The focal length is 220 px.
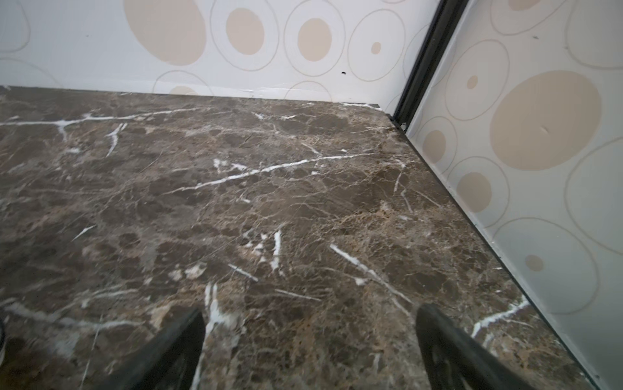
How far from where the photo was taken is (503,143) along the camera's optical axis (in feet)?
0.963

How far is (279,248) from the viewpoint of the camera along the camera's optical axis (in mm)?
210

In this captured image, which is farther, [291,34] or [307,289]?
[291,34]

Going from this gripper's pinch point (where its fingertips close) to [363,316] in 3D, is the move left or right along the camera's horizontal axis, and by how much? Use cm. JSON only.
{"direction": "right", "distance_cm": 4.4}

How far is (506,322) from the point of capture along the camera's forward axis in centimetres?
19.1

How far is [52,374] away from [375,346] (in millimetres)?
211

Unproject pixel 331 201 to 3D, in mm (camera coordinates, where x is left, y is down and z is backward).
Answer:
(-24, 10, -260)

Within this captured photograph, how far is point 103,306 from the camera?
0.161 m

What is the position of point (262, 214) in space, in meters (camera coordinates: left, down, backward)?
(0.052, 0.023, -0.234)

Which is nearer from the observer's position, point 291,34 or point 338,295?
point 338,295

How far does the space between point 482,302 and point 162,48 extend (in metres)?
0.513

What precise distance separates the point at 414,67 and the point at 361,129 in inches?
6.40

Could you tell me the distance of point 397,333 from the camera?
0.573 ft

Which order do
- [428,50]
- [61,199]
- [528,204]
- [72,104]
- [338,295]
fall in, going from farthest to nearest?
[428,50] → [72,104] → [528,204] → [61,199] → [338,295]

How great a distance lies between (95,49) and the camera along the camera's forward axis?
0.326 metres

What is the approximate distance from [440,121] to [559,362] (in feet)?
1.089

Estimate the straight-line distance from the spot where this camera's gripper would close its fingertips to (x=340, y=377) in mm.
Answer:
93

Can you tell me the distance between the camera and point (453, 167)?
372mm

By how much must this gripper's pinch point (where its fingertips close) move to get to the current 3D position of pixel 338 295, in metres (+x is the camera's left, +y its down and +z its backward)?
(-0.024, 0.033, -0.093)

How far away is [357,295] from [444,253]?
111 millimetres

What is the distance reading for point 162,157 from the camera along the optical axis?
0.270m

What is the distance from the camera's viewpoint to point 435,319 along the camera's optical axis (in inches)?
3.24

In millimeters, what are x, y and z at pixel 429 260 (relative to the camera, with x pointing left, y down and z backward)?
(-121, 65, -223)

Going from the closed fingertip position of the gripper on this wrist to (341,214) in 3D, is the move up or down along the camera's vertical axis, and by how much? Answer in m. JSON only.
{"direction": "up", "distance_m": 0.027}

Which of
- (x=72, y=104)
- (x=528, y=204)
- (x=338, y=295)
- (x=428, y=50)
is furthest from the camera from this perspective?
(x=428, y=50)

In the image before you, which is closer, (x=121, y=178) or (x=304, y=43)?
(x=121, y=178)

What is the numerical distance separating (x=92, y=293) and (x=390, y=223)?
27.2 cm
